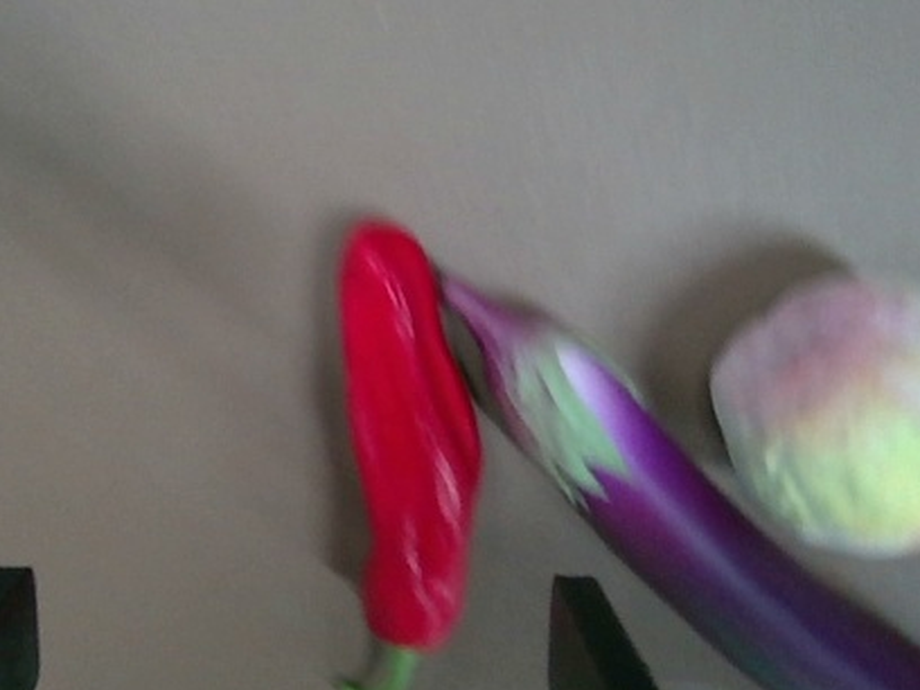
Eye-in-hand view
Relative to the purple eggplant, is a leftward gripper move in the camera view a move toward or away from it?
Away from
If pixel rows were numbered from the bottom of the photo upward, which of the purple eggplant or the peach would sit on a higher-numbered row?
The peach
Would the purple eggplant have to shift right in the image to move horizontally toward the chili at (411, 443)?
No
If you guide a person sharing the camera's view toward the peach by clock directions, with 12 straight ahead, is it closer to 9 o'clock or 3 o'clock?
3 o'clock
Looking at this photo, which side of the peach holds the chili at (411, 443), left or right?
Left
